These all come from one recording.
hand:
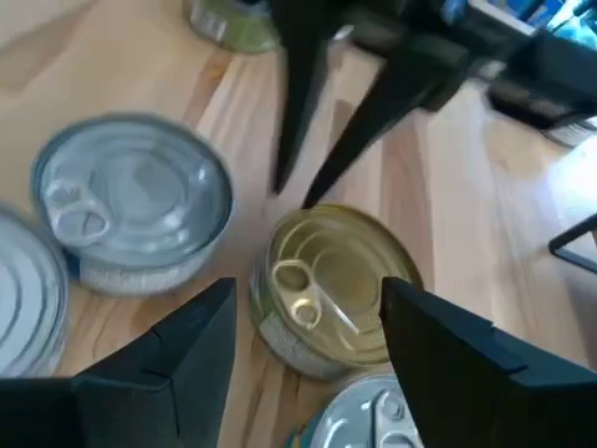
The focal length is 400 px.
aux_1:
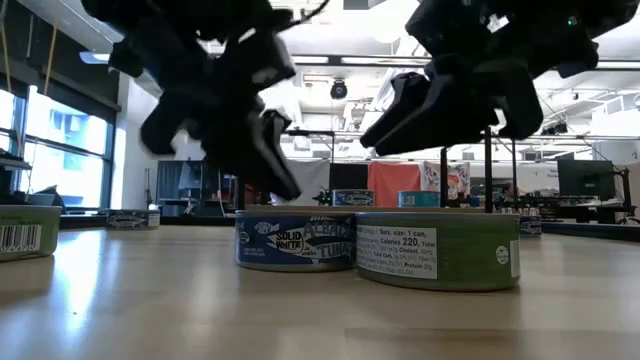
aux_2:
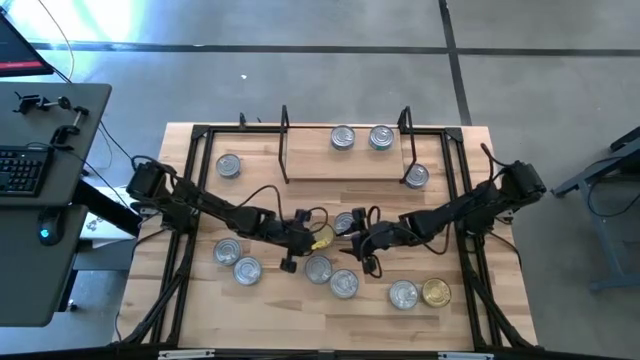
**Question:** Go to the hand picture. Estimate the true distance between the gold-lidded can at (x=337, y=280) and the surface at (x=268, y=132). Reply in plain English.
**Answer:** 13.0 centimetres

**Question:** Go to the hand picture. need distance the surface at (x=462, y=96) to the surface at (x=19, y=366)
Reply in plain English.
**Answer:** Just about 43.5 centimetres.

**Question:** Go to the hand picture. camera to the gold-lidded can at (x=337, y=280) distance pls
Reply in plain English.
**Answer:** It's roughly 19.2 centimetres from the lens.

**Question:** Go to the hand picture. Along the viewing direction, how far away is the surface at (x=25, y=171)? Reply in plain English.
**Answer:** Close to 19.2 centimetres.

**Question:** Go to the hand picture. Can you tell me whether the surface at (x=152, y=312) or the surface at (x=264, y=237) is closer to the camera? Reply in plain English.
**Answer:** The surface at (x=152, y=312) is closer.

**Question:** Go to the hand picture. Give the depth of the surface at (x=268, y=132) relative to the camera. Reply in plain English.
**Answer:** Maybe 27.8 centimetres.

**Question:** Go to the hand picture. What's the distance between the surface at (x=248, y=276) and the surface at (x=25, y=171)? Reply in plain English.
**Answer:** Best guess: 12.3 centimetres.

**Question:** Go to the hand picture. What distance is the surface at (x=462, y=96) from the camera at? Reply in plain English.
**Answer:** Close to 42.6 centimetres.

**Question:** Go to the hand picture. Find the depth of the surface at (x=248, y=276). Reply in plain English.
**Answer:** Estimated at 21.0 centimetres.

